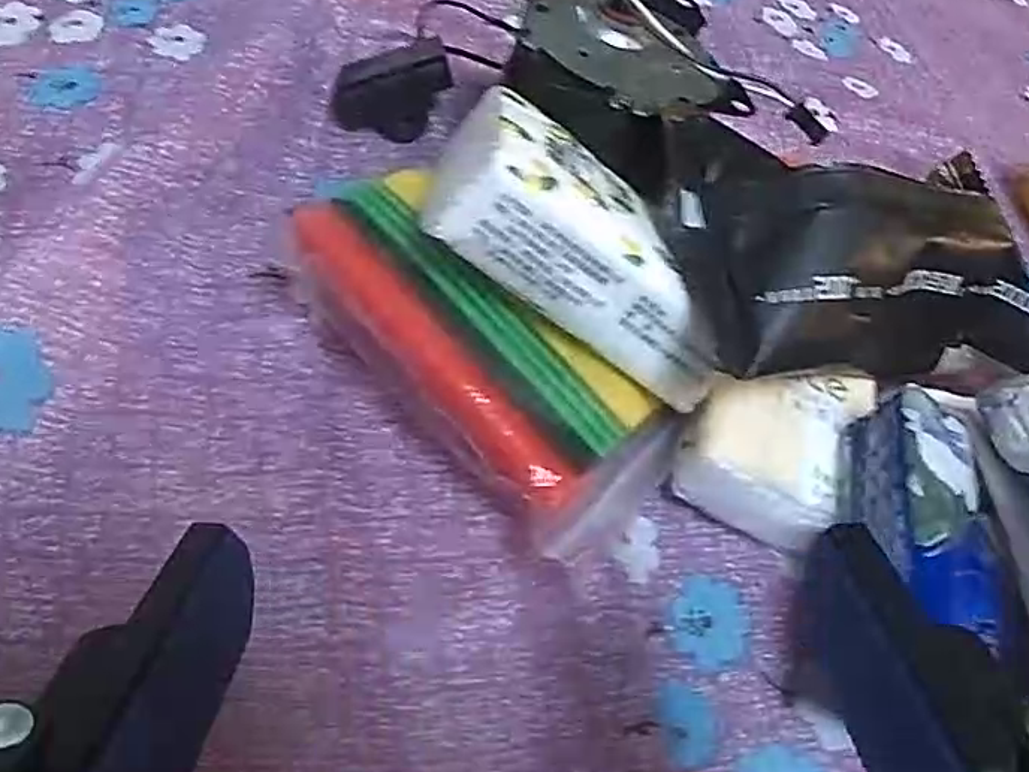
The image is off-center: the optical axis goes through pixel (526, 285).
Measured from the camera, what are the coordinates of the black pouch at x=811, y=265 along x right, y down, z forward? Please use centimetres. 6.1, -0.6, 19.4
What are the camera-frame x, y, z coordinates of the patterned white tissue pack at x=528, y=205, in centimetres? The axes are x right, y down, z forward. 0.0, -1.7, 18.1
